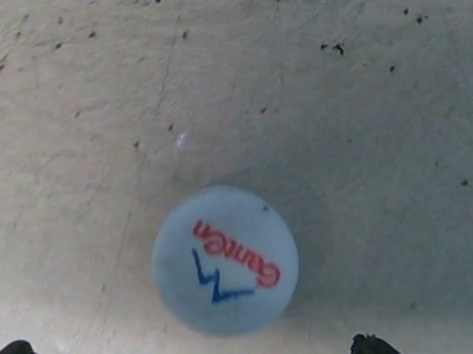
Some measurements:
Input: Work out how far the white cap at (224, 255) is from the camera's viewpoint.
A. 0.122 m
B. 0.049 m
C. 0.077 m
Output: A
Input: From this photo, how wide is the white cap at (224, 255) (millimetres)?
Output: 30 mm
